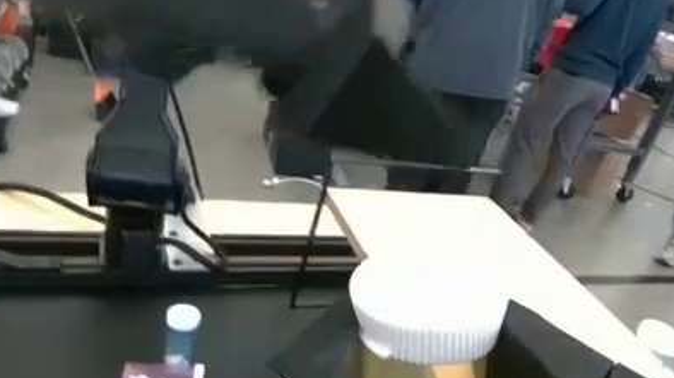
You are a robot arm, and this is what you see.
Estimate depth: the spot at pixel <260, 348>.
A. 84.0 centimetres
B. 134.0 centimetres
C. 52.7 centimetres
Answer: C. 52.7 centimetres
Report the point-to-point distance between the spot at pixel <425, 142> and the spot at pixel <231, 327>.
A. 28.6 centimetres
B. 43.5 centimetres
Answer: B. 43.5 centimetres
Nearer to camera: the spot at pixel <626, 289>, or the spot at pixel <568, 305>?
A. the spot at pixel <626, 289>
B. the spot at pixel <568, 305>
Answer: B. the spot at pixel <568, 305>
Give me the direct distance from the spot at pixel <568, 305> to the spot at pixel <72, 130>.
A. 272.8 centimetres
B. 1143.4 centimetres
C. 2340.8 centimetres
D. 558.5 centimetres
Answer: A. 272.8 centimetres
